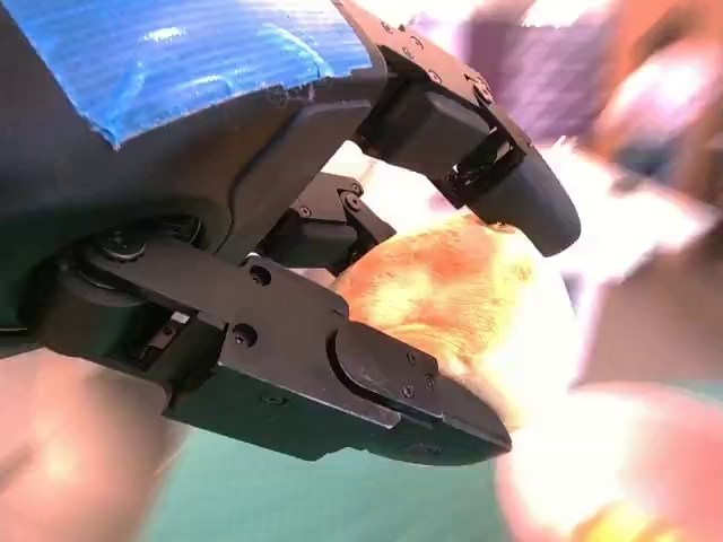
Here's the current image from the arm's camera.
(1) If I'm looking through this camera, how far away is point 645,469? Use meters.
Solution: Estimated at 0.32 meters.
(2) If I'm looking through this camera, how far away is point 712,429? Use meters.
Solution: Estimated at 0.32 meters.
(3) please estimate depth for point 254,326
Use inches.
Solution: Roughly 3 inches from the viewpoint.
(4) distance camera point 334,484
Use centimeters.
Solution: About 35 centimeters from the camera.
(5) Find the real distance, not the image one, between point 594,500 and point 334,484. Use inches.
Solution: ~7 inches
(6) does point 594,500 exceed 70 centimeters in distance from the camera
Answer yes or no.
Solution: No.
